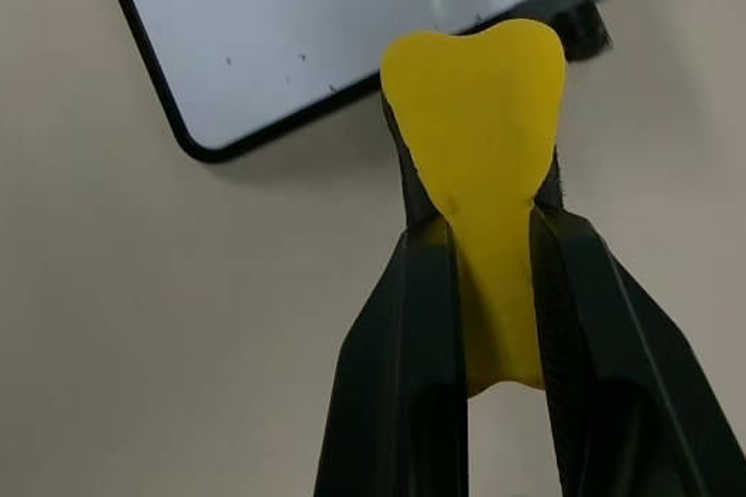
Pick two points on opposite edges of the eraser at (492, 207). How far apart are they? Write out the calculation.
Real size ~ 6.0 cm
Endpoints: (469, 36), (516, 380)
Size in the image = sqrt((516 - 469)**2 + (380 - 36)**2) = 347 px
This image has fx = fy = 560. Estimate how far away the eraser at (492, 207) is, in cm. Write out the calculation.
Depth = focal length * real size / size in the image = 560 * 6.0 / 347 = 9.7 cm
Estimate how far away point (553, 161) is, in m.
0.104
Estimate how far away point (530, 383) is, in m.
0.084
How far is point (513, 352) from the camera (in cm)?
8.4
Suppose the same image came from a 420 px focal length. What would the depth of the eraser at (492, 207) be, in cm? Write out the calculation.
Depth = focal length * real size / size in the image = 420 * 6.0 / 347 = 7.3 cm
